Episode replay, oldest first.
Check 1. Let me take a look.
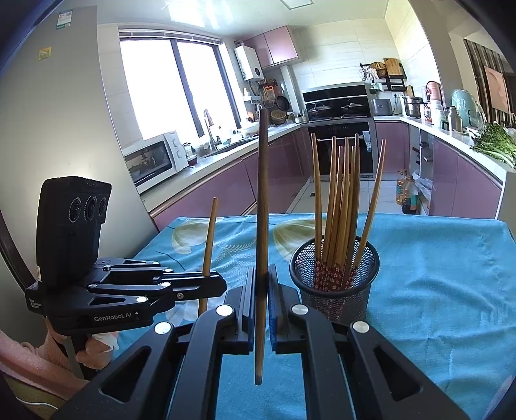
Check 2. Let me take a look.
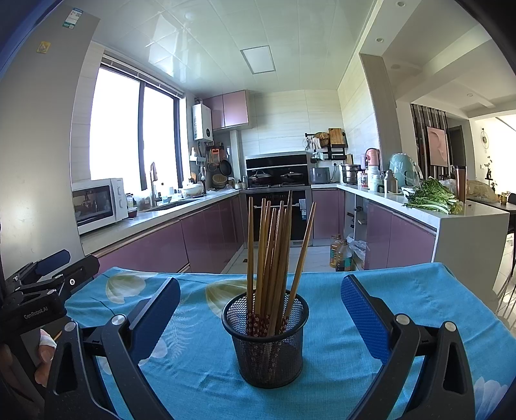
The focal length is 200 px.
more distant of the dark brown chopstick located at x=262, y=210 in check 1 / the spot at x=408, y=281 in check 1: the spot at x=408, y=281 in check 1
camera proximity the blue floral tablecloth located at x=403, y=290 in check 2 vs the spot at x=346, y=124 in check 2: the blue floral tablecloth located at x=403, y=290 in check 2
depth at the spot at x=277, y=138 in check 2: 281.0 cm
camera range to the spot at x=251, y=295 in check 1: 9.1 cm
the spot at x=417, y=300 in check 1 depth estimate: 18.1 cm
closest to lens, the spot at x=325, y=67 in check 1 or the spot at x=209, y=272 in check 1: the spot at x=209, y=272 in check 1
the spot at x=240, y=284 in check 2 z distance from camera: 40.0 cm
